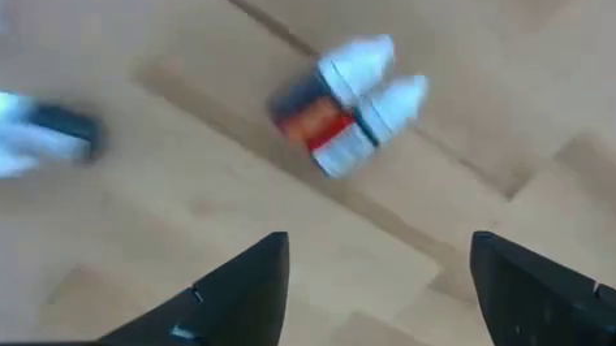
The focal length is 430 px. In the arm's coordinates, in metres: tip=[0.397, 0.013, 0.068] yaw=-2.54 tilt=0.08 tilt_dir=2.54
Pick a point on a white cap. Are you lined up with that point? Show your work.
White cap: at (353, 66)
Going straight down, the gripper lands at: (371, 153)
Offset right in the picture ≈ -0.008 m
Offset up in the picture ≈ 0.037 m
Picture right, in the arm's axes = (cos(yaw), sin(yaw)) = (cos(-2.54), sin(-2.54)) = (-0.824, -0.566)
Picture up, in the arm's axes = (-sin(yaw), cos(yaw)) = (0.566, -0.824)
Move = offset right × picture right + offset up × picture up = -0.008 × (-0.824, -0.566) + 0.037 × (0.566, -0.824) = (0.028, -0.026) m
New position = tip + move = (0.397, 0.013) + (0.028, -0.026) = (0.425, -0.013) m
Length of the move = √(0.028² + (-0.026)²) = 0.038 m
Lined up (within 0.02 m)? 0.038 ≥ 0.02, so no
